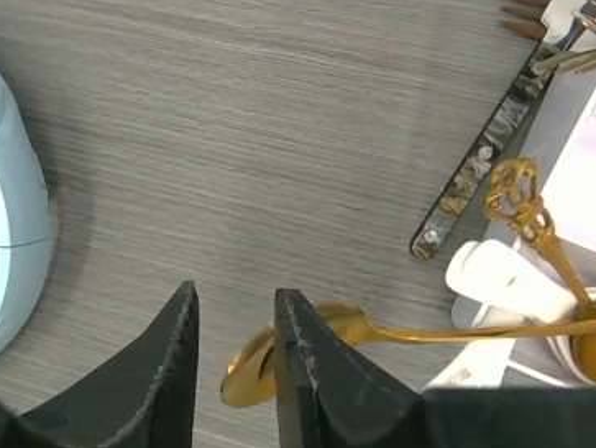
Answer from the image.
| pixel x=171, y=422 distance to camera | 8.6 cm. |
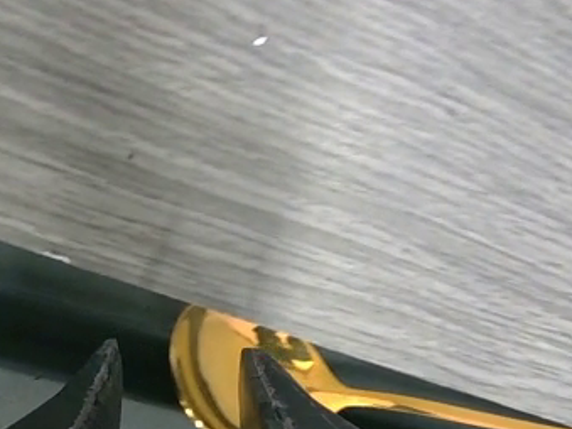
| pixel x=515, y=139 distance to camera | 15.7 cm. |
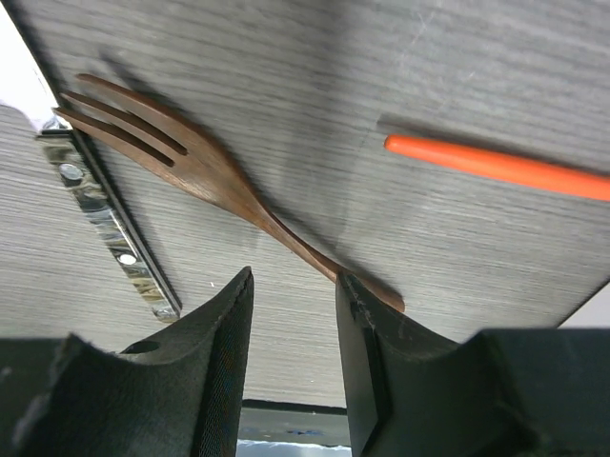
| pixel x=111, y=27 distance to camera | 9.2 cm. |
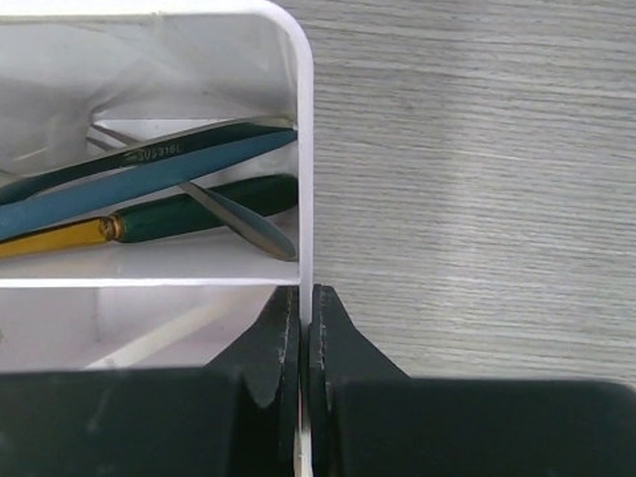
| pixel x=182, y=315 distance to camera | 22.2 cm. |
